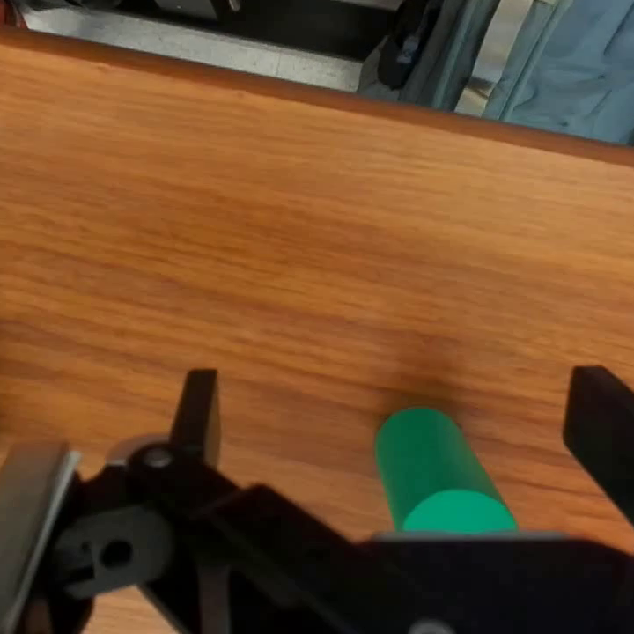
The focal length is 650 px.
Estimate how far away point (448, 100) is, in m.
0.60
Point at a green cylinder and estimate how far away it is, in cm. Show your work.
Location: (442, 496)
Edge pixels: (384, 491), (479, 464)
Span in the image = √((479 − 384)² + (491 − 464)²) = 99 px
Real span ≈ 2.9 cm
Depth = focal length × real span / span in the image = 650 × 2.9 / 99 = 19.0 cm
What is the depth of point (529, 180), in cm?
20.4
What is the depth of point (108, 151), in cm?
20.6
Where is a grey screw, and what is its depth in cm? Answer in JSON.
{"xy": [157, 459], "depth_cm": 11.2}
